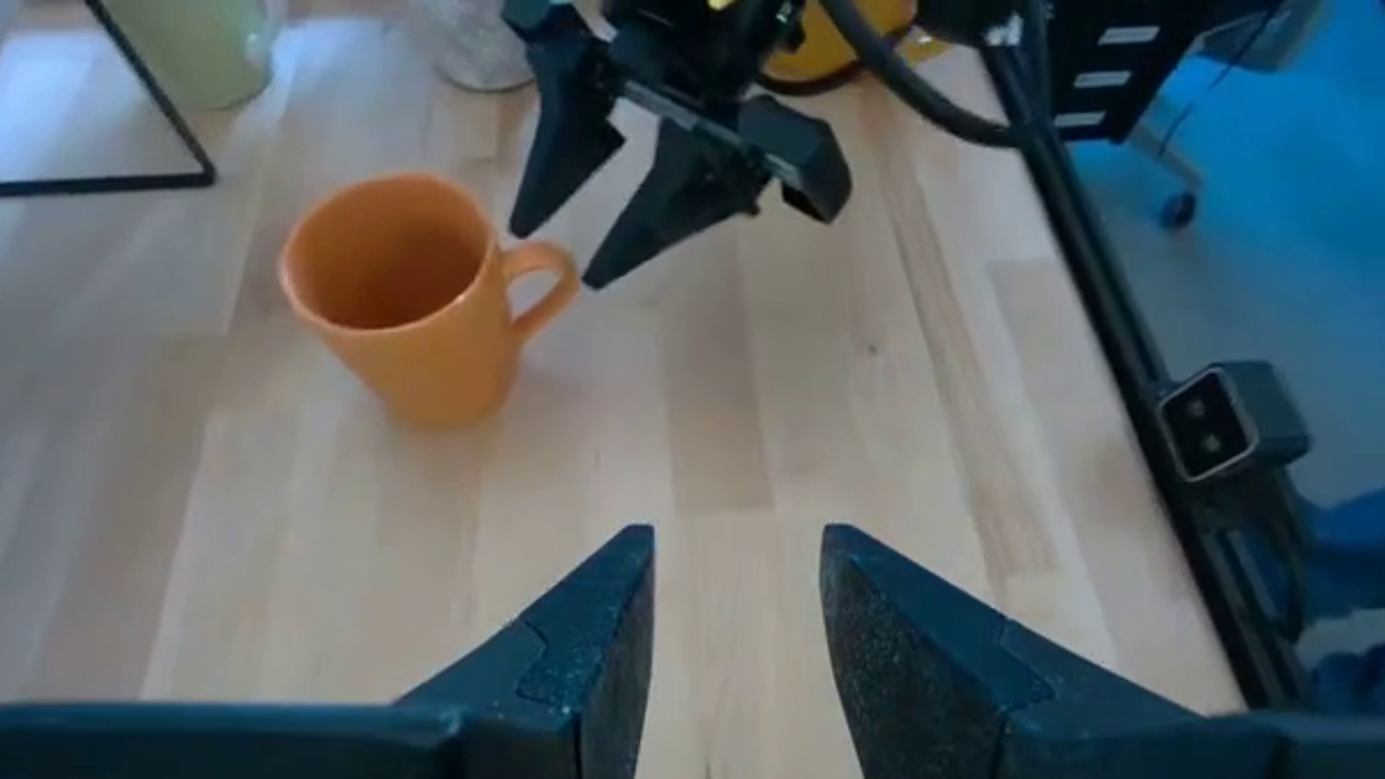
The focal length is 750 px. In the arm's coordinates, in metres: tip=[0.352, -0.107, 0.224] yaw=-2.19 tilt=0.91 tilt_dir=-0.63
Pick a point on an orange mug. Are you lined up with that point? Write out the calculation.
Orange mug: at (399, 273)
Where the gripper would land, going straight down: (683, 767)
Error right in the image ≈ -0.138 m
Error up in the image ≈ 0.211 m
Image right, in the arm's axes = (cos(yaw), sin(yaw)) = (cos(-2.19), sin(-2.19)) = (-0.580, -0.814)
Image up, in the arm's axes = (-sin(yaw), cos(yaw)) = (0.814, -0.580)
Move = error right * image right + error up * image up = -0.138 * (-0.580, -0.814) + 0.211 * (0.814, -0.580) = (0.252, -0.010) m
Goal = tip + move = (0.352, -0.107) + (0.252, -0.010) = (0.604, -0.117) m
Length of the move = sqrt(0.252^2 + (-0.010)^2) = 0.252 m
Lined up (within 0.02 m)? 0.252 >= 0.02, so no
